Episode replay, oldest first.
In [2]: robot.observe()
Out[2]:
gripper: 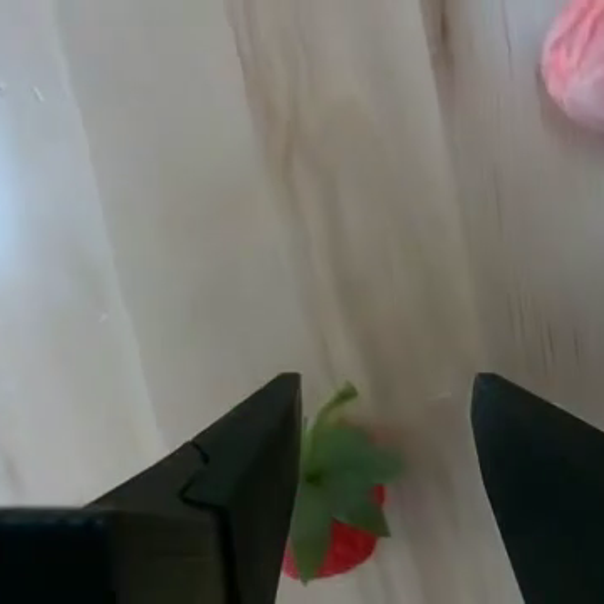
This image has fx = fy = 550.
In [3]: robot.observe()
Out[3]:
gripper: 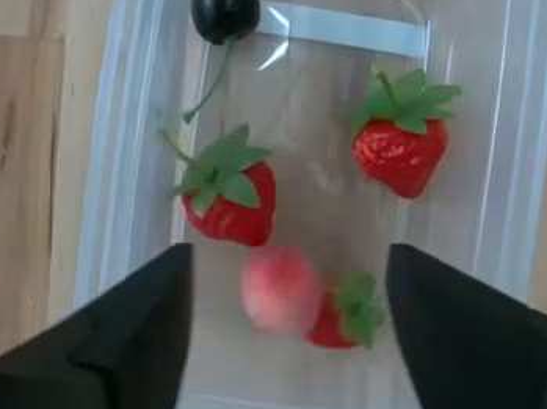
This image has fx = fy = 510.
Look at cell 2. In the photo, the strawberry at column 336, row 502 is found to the left of the gripper.
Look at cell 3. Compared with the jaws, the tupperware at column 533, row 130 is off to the right.
